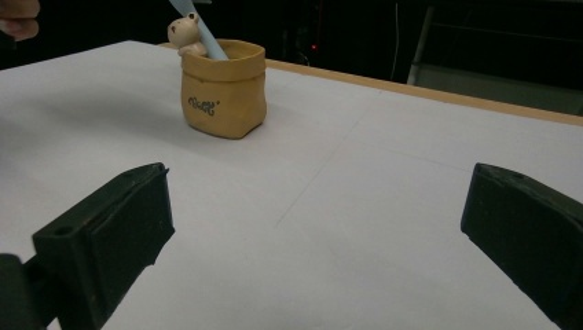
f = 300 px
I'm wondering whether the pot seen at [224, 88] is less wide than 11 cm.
Yes
